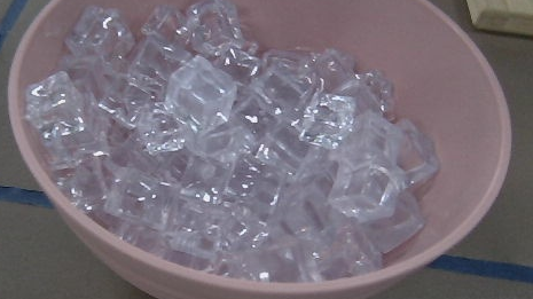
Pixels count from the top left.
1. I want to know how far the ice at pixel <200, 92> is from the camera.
around 24.3 centimeters
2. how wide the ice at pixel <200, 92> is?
around 3.2 centimeters
